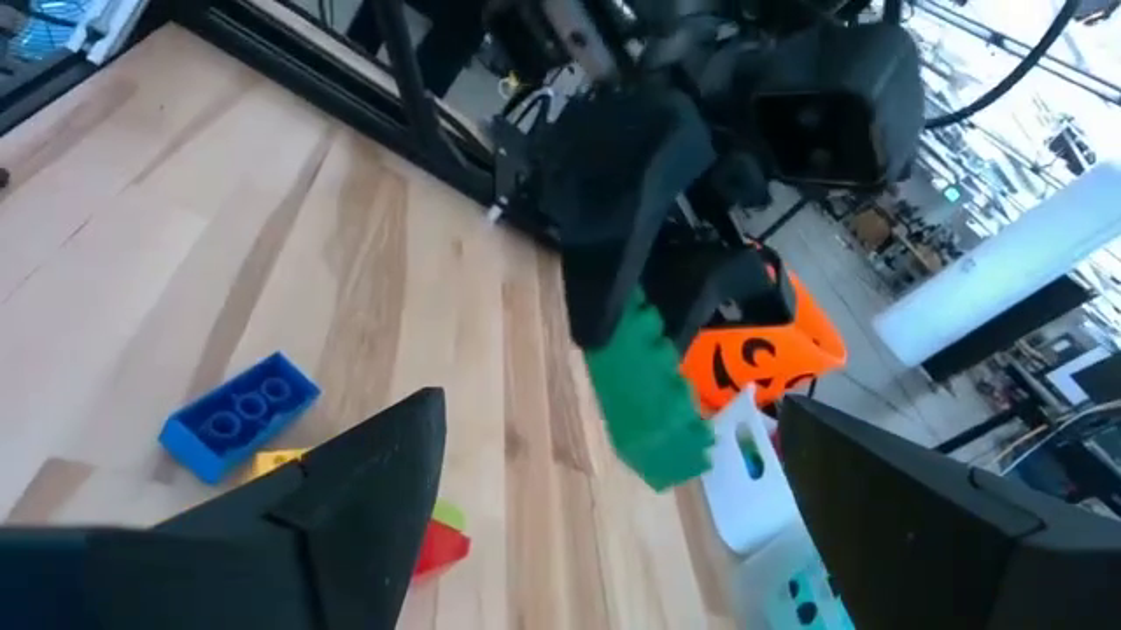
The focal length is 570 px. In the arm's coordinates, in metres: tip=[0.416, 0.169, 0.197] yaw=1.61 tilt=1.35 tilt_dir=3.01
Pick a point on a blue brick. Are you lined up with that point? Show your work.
Blue brick: at (216, 431)
Spot straight below the gripper: below the picture
Gap right in the picture ≈ -0.064 m
Gap up in the picture ≈ 0.099 m
Picture right, in the arm's axes = (cos(yaw), sin(yaw)) = (cos(1.61), sin(1.61)) = (-0.039, 0.999)
Picture up, in the arm's axes = (-sin(yaw), cos(yaw)) = (-0.999, -0.039)
Move = gap right · picture right + gap up · picture up = -0.064 · (-0.039, 0.999) + 0.099 · (-0.999, -0.039) = (-0.096, -0.068) m
New position = tip + move = (0.416, 0.169) + (-0.096, -0.068) = (0.320, 0.101) m
Length of the move = √((-0.096)² + (-0.068)²) = 0.118 m
Lined up (within 0.02 m)? 0.118 ≥ 0.02, so no
